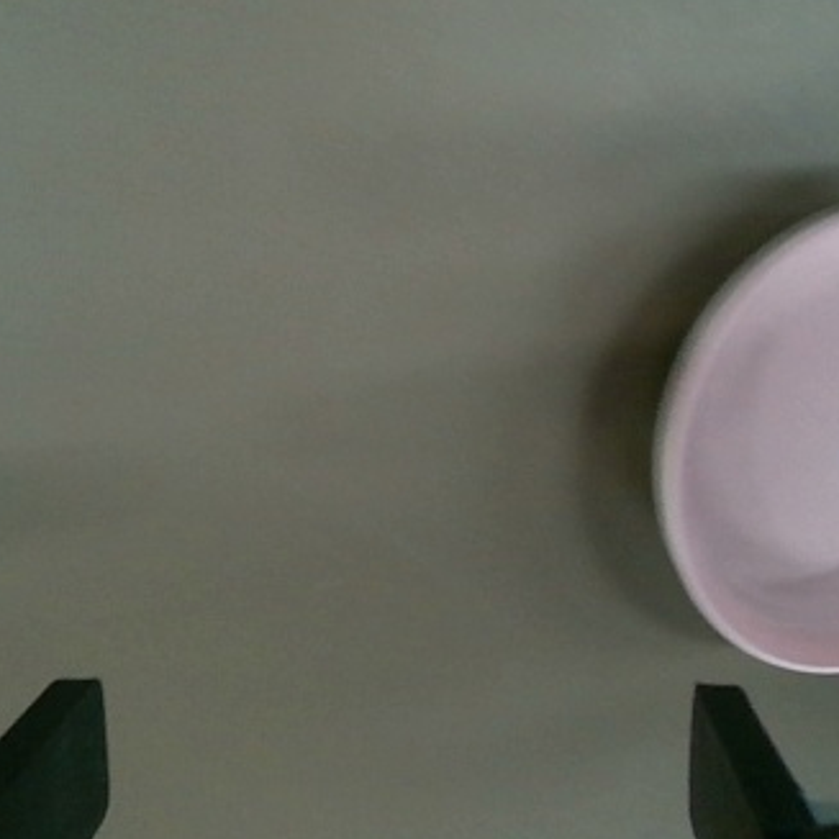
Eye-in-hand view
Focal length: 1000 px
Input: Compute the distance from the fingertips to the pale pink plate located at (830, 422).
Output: That's about 11.6 inches.
